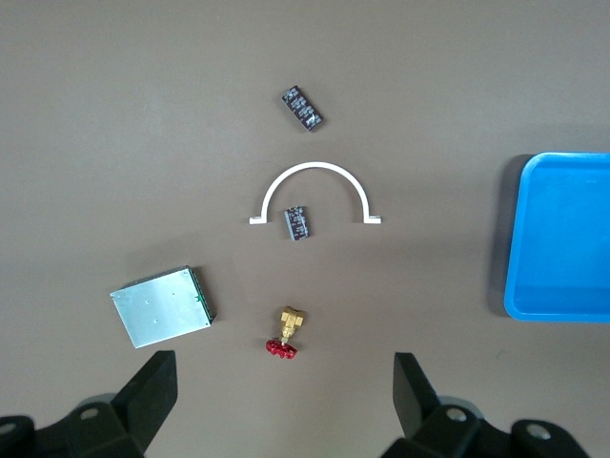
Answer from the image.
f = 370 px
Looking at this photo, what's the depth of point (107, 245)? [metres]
That's 0.585 metres.

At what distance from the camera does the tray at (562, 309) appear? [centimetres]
Depth: 58.9 centimetres.

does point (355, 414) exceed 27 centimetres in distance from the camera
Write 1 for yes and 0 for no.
1

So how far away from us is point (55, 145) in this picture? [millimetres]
Depth: 554 millimetres.

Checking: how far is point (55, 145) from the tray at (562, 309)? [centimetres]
Roughly 83.3 centimetres.

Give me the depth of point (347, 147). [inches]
Around 22.0 inches.

